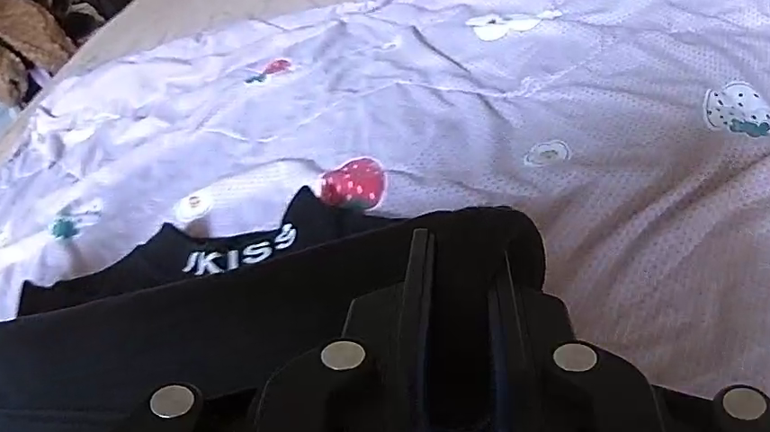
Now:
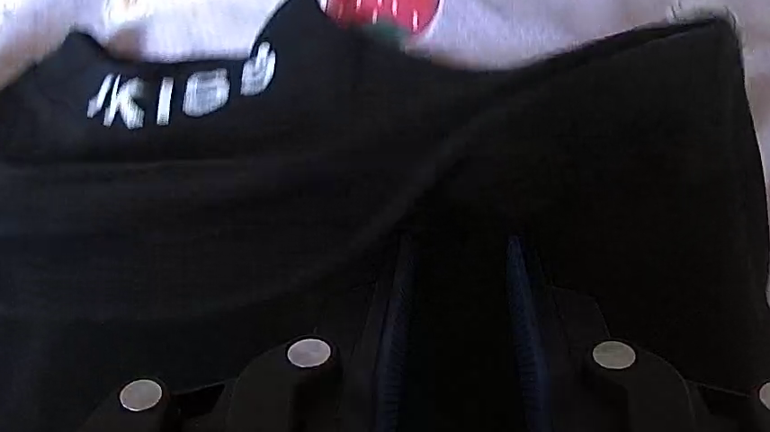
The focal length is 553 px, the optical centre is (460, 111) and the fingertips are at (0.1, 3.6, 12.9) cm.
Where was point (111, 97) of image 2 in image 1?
[198, 260]
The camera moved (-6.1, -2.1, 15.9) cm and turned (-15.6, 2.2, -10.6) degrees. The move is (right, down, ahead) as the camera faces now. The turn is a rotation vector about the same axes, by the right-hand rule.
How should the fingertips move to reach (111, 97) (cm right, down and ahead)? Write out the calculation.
Same point in image 1: (198, 260)
Lens distortion: large, but it mostly cancels out here
Without the rotation = (198, 260) rotated by (15.6, -2.2, 10.6) degrees = (169, 56)
Shift in x = 169 − 111 = 58 px
Pixels from centre = 169 − 460 = -291 px
Depth = (focal length × move right − pixels from centre × move ahead) ÷ shift = (553 × (-6.1) − (-291) × 15.9) ÷ 58 = (-3373.3 − (-4626.9)) ÷ 58 = 1253.6 ÷ 58 = 21.6 cm
Right of the camera ≈ -15.9 cm
Down from the camera ≈ -0.7 cm
From the fingertips = (right, down, depth) − fingertips = (-15.9, -0.7, 21.6) − (0.1, 3.6, 12.9) = (-16.0, -4.3, 8.7) cm
Between the fingers? no
